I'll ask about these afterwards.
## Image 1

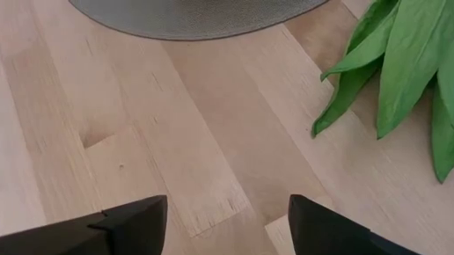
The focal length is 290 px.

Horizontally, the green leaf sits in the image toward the right.
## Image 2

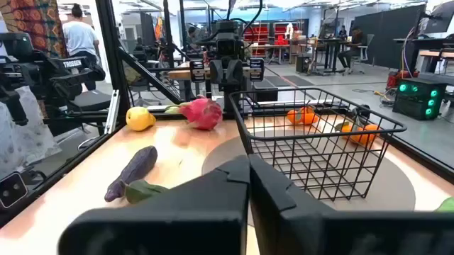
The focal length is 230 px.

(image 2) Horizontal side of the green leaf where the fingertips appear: right
